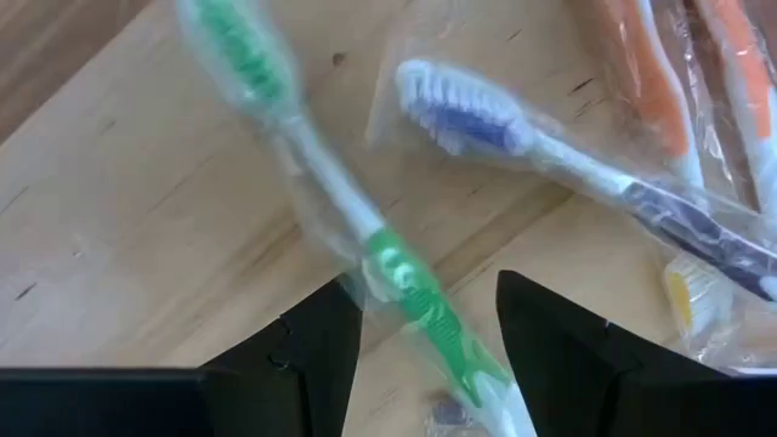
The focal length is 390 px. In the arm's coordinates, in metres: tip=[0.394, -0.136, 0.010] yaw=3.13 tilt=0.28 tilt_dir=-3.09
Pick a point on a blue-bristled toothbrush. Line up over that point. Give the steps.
Blue-bristled toothbrush: at (548, 153)
Spot straight below the gripper: (425, 288)
Error right in the image ≈ 0.033 m
Error up in the image ≈ 0.036 m
Image right, in the arm's axes = (cos(yaw), sin(yaw)) = (cos(3.13), sin(3.13)) = (-1.000, 0.012)
Image up, in the arm's axes = (-sin(yaw), cos(yaw)) = (-0.012, -1.000)
Move = error right * image right + error up * image up = 0.033 * (-1.000, 0.012) + 0.036 * (-0.012, -1.000) = (-0.033, -0.036) m
Goal = tip + move = (0.394, -0.136) + (-0.033, -0.036) = (0.361, -0.172) m
Distance to move = sqrt((-0.033)^2 + (-0.036)^2) = 0.049 m
Lined up before moving (within 0.02 m)? 0.049 >= 0.02, so no
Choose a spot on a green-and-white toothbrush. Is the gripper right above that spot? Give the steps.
Green-and-white toothbrush: at (389, 262)
Spot straight below the gripper: (425, 288)
Error right in the image ≈ -0.010 m
Error up in the image ≈ 0.009 m
Image right, in the arm's axes = (cos(yaw), sin(yaw)) = (cos(3.13), sin(3.13)) = (-1.000, 0.012)
Image up, in the arm's axes = (-sin(yaw), cos(yaw)) = (-0.012, -1.000)
Move = error right * image right + error up * image up = -0.010 * (-1.000, 0.012) + 0.009 * (-0.012, -1.000) = (0.010, -0.009) m
Goal = tip + move = (0.394, -0.136) + (0.010, -0.009) = (0.404, -0.145) m
Distance to move = sqrt(0.010^2 + (-0.009)^2) = 0.013 m
Lined up (within 0.02 m)? 0.013 < 0.02, so yes
